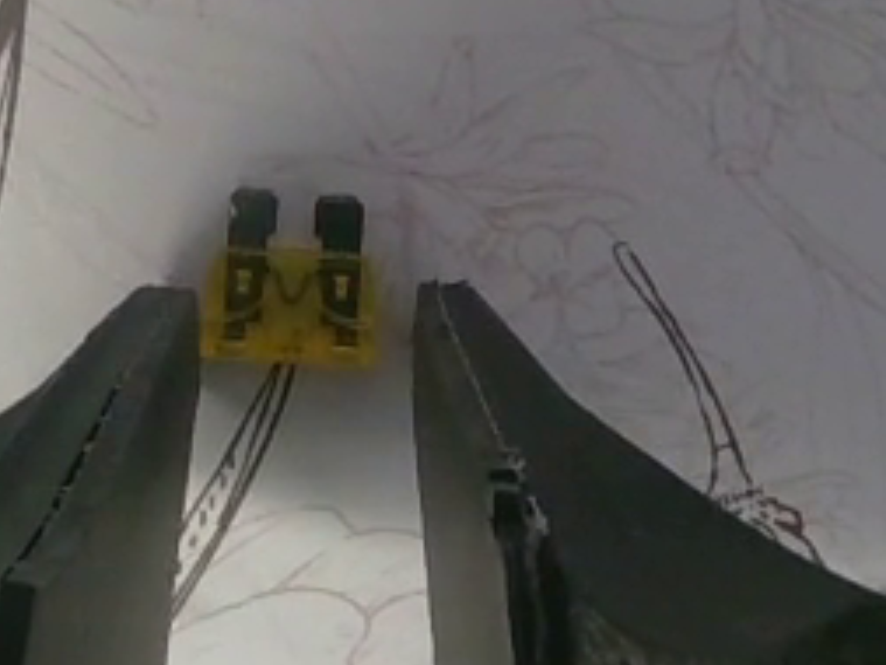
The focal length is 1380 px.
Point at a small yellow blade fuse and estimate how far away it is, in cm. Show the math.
Position in the image: (285, 302)
Endpoints: (213, 274), (377, 280)
Span in the image = √((377 - 213)² + (280 - 274)²) = 164 px
Actual span ≈ 1.8 cm
Distance = focal length × actual span / span in the image = 1380 × 1.8 / 164 = 15.1 cm
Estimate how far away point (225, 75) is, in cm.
14.5
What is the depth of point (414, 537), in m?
0.161
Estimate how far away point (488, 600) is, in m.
0.084
